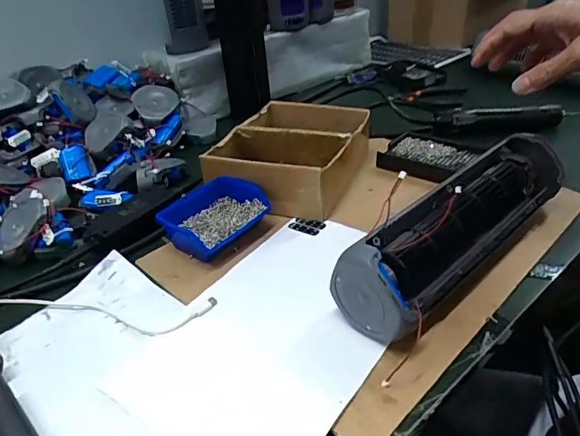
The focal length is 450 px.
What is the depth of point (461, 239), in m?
0.417
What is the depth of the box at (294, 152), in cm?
64.2
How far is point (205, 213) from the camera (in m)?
0.507
